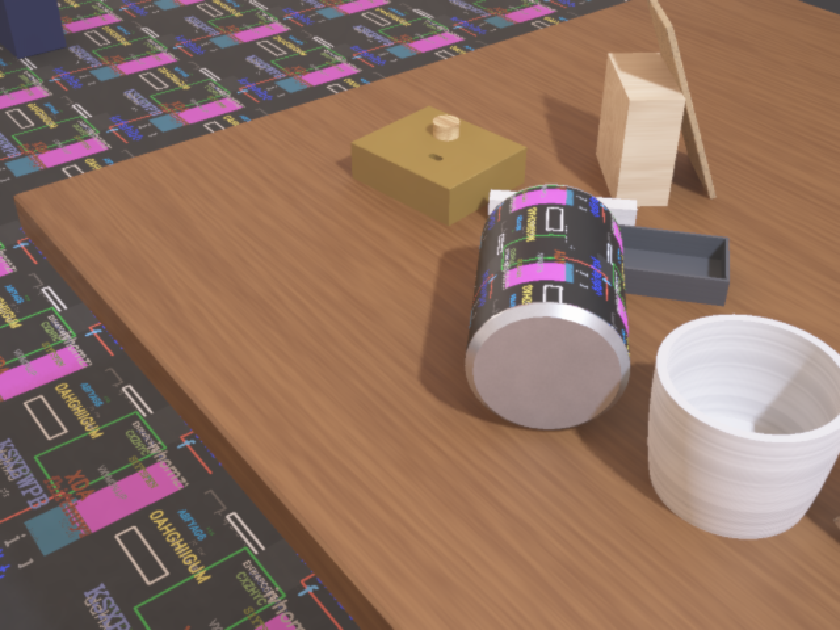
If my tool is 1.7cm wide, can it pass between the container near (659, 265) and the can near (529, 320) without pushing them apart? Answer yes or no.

no

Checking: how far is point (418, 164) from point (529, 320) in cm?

roughly 22.0cm

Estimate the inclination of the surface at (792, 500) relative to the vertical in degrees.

roughly 6 degrees

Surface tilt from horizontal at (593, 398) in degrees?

roughly 90 degrees

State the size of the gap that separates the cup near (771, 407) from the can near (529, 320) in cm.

roughly 1.2cm

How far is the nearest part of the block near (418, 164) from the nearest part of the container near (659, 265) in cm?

roughly 7.7cm

